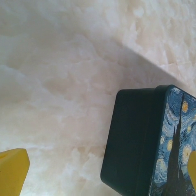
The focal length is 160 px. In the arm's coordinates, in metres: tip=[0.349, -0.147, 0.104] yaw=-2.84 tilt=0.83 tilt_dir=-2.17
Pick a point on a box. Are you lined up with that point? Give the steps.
Box: at (142, 139)
Where the gripper would land if lowered vertically: (51, 134)
Gap right in the picture ≈ 0.071 m
Gap up in the picture ≈ -0.004 m
Picture right, in the arm's axes = (cos(yaw), sin(yaw)) = (cos(-2.84), sin(-2.84)) = (-0.955, -0.297)
Picture up, in the arm's axes = (-sin(yaw), cos(yaw)) = (0.297, -0.955)
Move = gap right · picture right + gap up · picture up = 0.071 · (-0.955, -0.297) + (-0.004) · (0.297, -0.955) = (-0.069, -0.017) m
Goal = tip + move = (0.349, -0.147) + (-0.069, -0.017) = (0.280, -0.164) m
Length of the move = √((-0.069)² + (-0.017)²) = 0.071 m
Lined up (within 0.02 m)? 0.071 ≥ 0.02, so no
